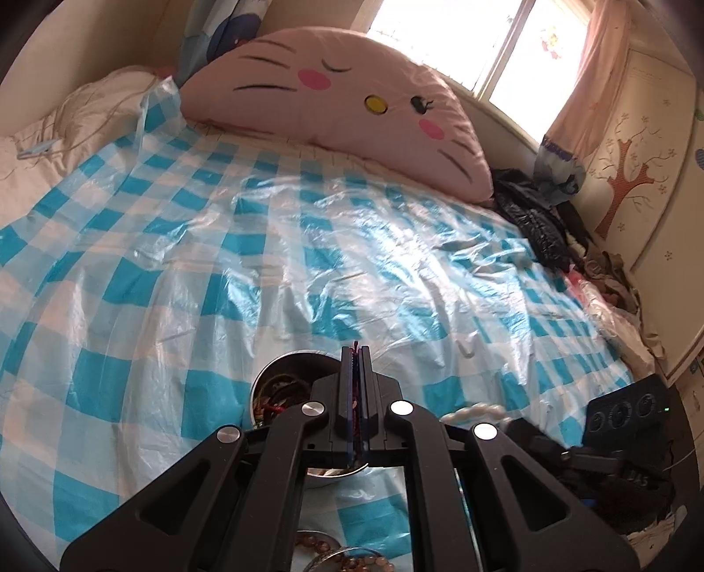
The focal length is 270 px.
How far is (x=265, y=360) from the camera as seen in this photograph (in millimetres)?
221

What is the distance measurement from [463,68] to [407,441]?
60.78 inches

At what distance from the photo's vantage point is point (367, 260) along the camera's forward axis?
407 millimetres

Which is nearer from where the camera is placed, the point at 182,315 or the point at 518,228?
the point at 182,315

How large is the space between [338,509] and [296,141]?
2.747ft

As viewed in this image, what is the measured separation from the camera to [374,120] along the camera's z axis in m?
0.688

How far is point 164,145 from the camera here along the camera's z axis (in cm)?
43.4

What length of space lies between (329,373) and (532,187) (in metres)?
1.246

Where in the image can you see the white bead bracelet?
(473, 412)

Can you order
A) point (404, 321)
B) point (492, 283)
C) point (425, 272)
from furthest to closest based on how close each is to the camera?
point (492, 283)
point (425, 272)
point (404, 321)

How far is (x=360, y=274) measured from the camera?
0.367 m

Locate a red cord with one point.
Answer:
(354, 346)

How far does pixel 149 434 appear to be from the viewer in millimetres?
127

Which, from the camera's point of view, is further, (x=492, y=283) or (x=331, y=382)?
(x=492, y=283)

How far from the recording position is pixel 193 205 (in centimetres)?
36.0

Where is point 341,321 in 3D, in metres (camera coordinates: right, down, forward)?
(-0.009, 0.038, 0.291)

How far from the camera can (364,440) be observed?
7.1cm

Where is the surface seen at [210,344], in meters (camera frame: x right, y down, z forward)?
(-0.117, 0.049, 0.204)

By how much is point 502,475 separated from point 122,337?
26.2cm
